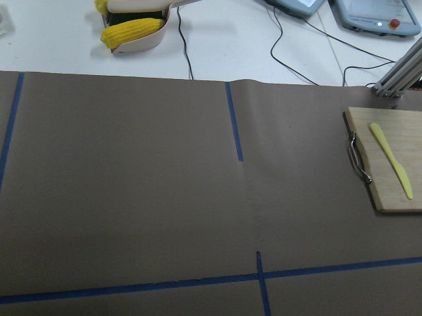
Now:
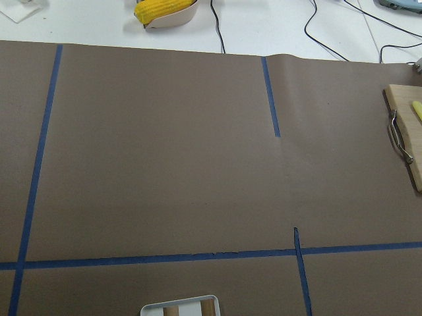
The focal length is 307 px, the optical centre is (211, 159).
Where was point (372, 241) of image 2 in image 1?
[333, 262]
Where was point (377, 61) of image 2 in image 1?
[340, 82]
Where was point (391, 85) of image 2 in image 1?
[350, 108]
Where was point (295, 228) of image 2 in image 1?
[257, 252]
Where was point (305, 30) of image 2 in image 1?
[271, 53]
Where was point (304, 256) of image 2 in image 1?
[266, 280]
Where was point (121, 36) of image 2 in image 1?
[88, 61]
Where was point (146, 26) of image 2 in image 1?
[113, 51]
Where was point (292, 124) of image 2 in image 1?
[255, 147]
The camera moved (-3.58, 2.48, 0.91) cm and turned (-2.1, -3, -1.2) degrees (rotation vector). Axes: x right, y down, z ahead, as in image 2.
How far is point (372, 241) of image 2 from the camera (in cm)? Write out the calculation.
In image 1: (333, 262)
Lens distortion: small
Without the rotation = (333, 262) rotated by (2.1, 3, 1.2) degrees = (348, 254)
Shift in x = 348 − 372 = -24 px
Pixels from centre = 348 − 211 = 137 px
Depth = (focal length × move right − pixels from centre × move ahead) ÷ shift = (307 × (-3.58) − 137 × 0.91) ÷ (-24) = (-1099.06 − 124.67) ÷ (-24) = -1223.73 ÷ (-24) = 51.0 cm
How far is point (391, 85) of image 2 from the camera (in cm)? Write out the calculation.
In image 1: (350, 108)
Lens distortion: small
Without the rotation = (350, 108) rotated by (2.1, 3, 1.2) degrees = (372, 98)
Shift in x = 372 − 391 = -19 px
Pixels from centre = 372 − 211 = 161 px
Depth = (focal length × move right − pixels from centre × move ahead) ÷ shift = (307 × (-3.58) − 161 × 0.91) ÷ (-19) = (-1099.06 − 146.51) ÷ (-19) = -1245.57 ÷ (-19) = 65.6 cm
